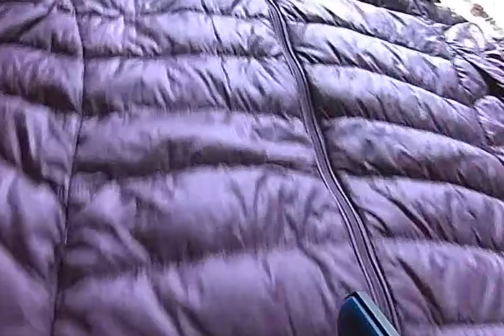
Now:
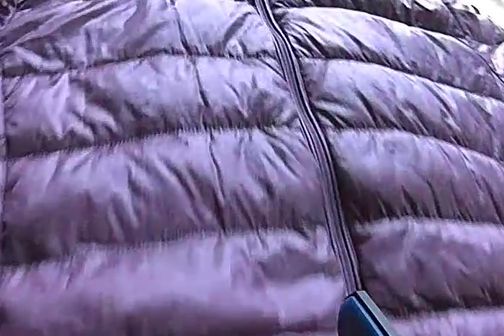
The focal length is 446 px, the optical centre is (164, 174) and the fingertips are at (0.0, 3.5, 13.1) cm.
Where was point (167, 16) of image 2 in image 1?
out of view
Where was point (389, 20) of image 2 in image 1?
[360, 2]
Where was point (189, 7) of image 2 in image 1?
out of view
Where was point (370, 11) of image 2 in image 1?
out of view
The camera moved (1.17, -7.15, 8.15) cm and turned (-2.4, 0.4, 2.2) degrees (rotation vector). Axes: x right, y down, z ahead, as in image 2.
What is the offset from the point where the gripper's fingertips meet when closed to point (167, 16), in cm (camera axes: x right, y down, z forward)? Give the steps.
Match in image 1: out of view, so can't triangulate
Depth by eye ≈ 24.4 cm
Right of the camera ≈ 0.2 cm
Down from the camera ≈ -9.0 cm
From the fingertips = (right, down, depth) − fingertips = (0.2, -9.0, 24.4) − (0.0, 3.5, 13.1) = (0.2, -12.5, 11.3) cm
Between the fingers? no
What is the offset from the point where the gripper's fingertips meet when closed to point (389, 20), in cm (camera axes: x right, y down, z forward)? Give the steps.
Match in image 1: (360, 2)
Lens distortion: too large to triangulate
Depth by eye ≈ 27.0 cm
Right of the camera ≈ 15.7 cm
Down from the camera ≈ -10.8 cm
From the fingertips = (right, down, depth) − fingertips = (15.7, -10.8, 27.0) − (0.0, 3.5, 13.1) = (15.7, -14.3, 13.9) cm
Between the fingers? no
